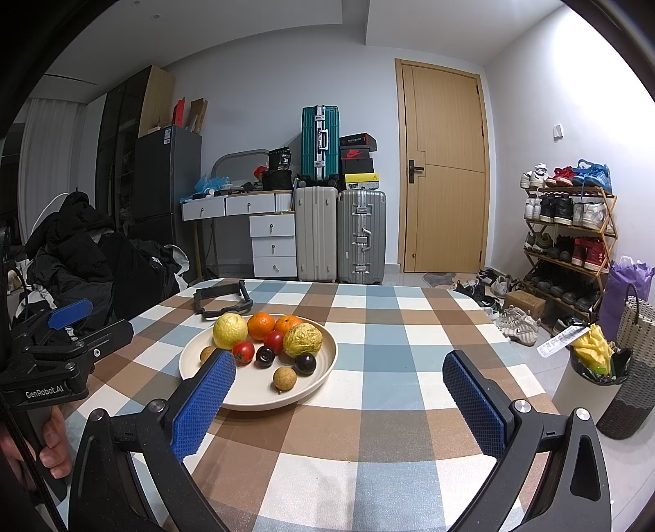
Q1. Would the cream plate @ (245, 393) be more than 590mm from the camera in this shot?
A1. No.

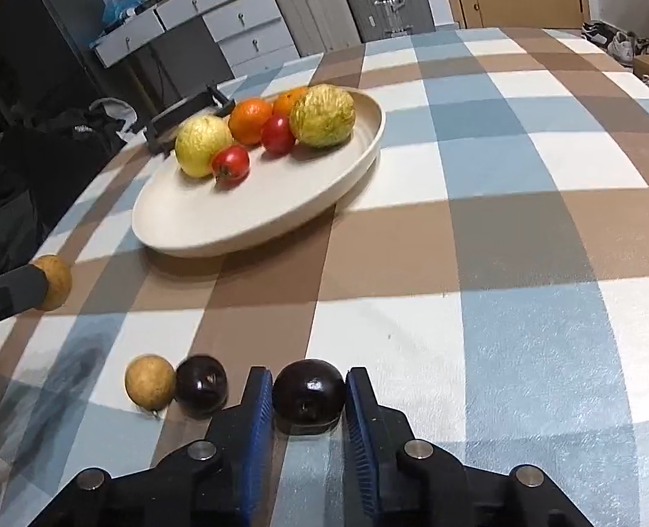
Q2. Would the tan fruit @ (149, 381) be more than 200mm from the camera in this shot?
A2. No.

